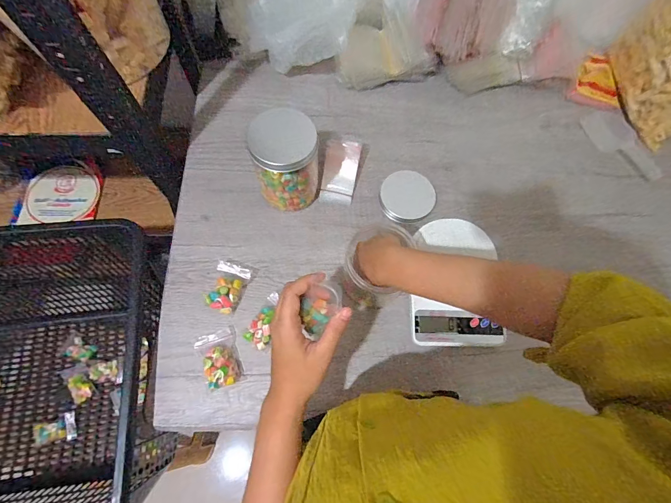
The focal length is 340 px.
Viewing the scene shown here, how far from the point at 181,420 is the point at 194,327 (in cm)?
11.5

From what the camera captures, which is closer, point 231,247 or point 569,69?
point 231,247

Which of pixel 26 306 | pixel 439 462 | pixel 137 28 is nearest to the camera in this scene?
pixel 439 462

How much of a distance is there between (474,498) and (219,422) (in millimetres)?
341

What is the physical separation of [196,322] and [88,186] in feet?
2.056

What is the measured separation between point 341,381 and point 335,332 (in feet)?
0.544

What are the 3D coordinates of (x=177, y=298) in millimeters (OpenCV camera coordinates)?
(-222, 66, 479)

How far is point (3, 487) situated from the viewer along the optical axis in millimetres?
648

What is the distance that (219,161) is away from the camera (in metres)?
0.567

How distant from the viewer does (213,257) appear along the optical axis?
50.8 centimetres

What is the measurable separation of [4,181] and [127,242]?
1.214 ft

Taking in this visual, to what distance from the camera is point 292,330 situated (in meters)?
0.319

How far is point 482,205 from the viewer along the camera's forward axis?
55.8cm

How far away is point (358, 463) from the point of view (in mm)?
228

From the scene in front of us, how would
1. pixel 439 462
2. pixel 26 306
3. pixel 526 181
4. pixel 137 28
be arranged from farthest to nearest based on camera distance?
pixel 26 306
pixel 526 181
pixel 137 28
pixel 439 462

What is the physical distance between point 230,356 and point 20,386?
57.7cm

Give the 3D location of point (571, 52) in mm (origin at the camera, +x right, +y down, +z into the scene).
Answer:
(416, -351, 603)

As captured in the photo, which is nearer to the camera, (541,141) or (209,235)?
(209,235)

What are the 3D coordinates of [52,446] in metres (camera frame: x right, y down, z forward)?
(-0.537, 0.370, 0.648)

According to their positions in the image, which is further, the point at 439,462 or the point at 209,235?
the point at 209,235

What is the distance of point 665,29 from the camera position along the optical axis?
1.639 feet

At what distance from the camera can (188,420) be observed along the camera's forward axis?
428mm

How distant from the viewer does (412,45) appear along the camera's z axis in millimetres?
587
